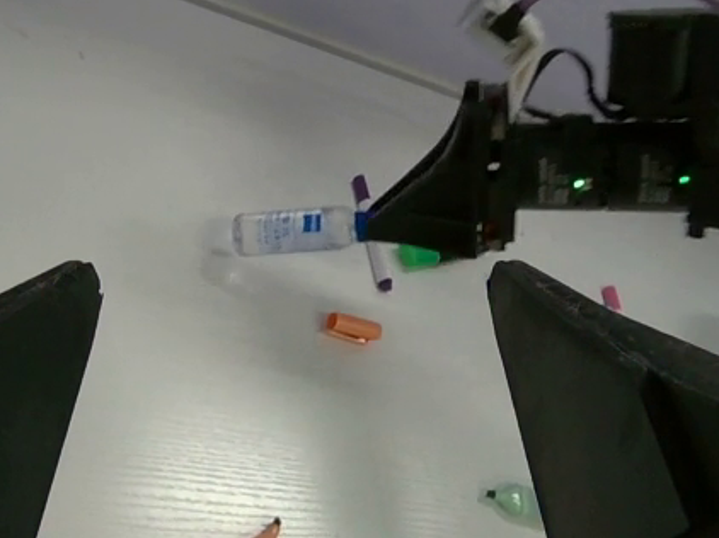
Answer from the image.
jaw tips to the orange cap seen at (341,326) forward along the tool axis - 16.0 cm
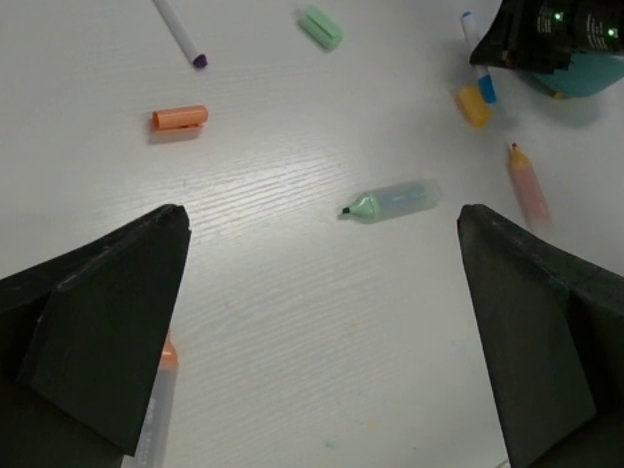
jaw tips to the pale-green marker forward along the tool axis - 17.1 cm
